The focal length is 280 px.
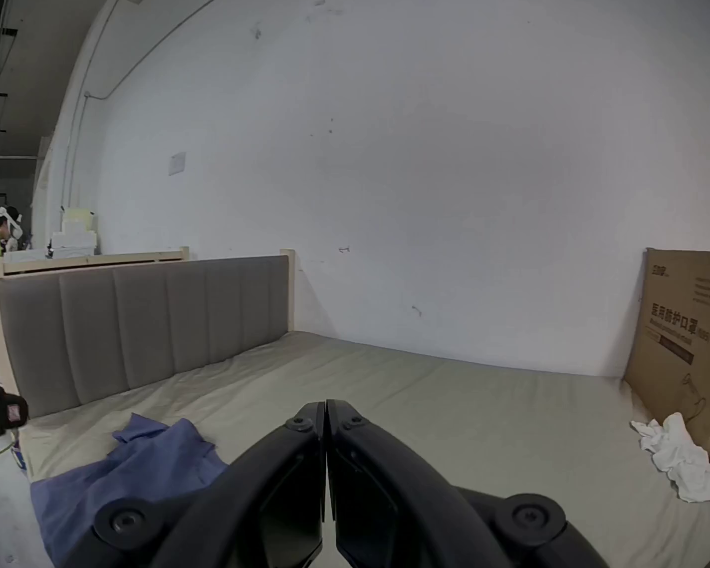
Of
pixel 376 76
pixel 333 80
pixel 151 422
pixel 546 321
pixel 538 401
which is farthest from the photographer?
pixel 333 80

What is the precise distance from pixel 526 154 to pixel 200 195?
1797 mm

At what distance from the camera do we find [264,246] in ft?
4.60

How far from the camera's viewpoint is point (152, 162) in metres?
1.89

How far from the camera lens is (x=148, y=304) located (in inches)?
25.81

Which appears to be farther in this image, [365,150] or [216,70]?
[216,70]

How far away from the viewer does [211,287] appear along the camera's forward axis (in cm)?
87.1

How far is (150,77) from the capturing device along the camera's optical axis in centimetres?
190.5

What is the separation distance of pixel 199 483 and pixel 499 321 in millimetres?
1035

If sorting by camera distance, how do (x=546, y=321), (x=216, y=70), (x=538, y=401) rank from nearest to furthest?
(x=538, y=401) < (x=546, y=321) < (x=216, y=70)

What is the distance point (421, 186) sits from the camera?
1046 mm

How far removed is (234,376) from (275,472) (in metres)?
0.85

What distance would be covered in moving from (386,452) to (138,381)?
0.87 meters

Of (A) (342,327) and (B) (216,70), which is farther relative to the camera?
(B) (216,70)

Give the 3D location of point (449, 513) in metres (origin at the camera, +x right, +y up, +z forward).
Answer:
(0.022, -0.049, 0.046)

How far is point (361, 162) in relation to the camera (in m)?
1.13

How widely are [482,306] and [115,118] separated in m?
4.43

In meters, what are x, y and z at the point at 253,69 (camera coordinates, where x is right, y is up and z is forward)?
(-0.588, 1.311, 1.324)

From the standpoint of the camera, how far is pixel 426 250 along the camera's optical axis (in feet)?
3.51

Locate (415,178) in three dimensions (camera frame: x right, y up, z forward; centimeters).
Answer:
(24.3, 40.9, 105.1)

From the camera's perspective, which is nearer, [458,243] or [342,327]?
[458,243]

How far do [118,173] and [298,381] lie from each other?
3.28m

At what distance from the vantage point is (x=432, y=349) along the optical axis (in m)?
1.10
